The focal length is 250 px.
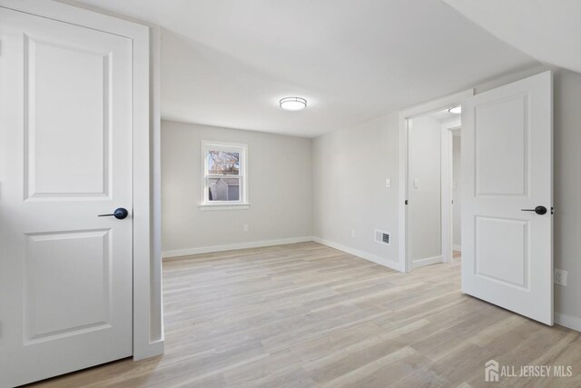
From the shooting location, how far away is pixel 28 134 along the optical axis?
1.42m

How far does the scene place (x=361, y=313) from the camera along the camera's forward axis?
90.6 inches

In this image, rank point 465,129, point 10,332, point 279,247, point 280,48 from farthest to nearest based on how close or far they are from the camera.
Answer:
point 279,247 → point 465,129 → point 280,48 → point 10,332

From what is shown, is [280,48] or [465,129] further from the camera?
[465,129]

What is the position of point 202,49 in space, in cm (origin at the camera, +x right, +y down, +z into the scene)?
(-72, -119, 207)

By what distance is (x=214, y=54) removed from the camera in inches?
84.6

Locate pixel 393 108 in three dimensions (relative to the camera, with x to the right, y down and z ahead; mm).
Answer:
(1437, -1190, 3510)

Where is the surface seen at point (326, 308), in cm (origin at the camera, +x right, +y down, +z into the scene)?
(34, 108, 239)

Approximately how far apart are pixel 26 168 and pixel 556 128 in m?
3.83

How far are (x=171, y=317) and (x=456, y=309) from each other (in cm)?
262

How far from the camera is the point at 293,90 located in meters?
2.91

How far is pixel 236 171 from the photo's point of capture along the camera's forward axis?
486 centimetres

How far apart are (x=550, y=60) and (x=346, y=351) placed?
2614 mm

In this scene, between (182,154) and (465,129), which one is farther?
(182,154)

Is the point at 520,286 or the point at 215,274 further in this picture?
the point at 215,274

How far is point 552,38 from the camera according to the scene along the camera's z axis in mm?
1522

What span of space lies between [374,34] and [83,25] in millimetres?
1896

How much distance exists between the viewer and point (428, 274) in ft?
11.1

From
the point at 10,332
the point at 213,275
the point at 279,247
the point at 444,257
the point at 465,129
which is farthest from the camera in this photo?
the point at 279,247

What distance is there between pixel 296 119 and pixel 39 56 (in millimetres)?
3097

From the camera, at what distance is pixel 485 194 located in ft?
8.18

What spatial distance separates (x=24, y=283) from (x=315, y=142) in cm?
482

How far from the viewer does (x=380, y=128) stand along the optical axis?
387 cm
